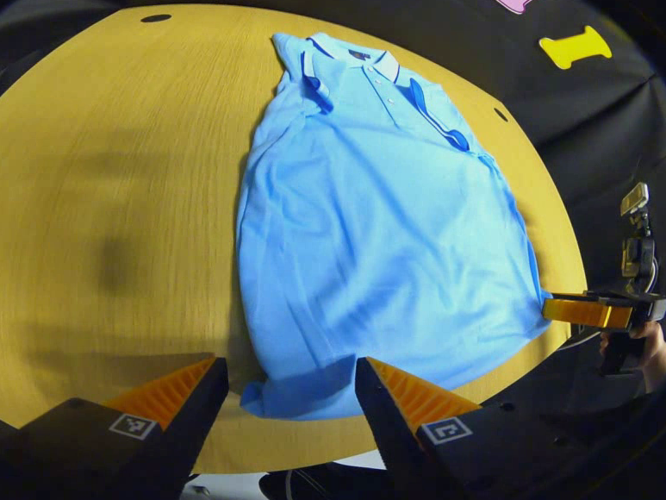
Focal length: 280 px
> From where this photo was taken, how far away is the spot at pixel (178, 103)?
18.3cm
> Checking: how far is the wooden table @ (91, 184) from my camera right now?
13.1cm
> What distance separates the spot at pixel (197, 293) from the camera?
14.6cm
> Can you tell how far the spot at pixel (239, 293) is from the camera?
15.7cm
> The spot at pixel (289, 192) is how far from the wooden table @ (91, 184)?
14.6cm
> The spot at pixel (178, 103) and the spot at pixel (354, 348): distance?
26.2cm
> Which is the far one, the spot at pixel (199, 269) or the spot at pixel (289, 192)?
the spot at pixel (289, 192)
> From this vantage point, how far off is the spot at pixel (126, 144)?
15.1cm
